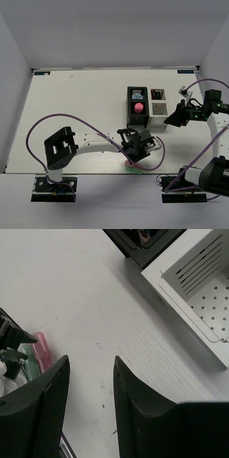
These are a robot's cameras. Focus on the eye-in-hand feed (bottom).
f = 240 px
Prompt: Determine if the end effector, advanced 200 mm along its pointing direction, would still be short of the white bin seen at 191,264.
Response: no

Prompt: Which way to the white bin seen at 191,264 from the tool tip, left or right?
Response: right

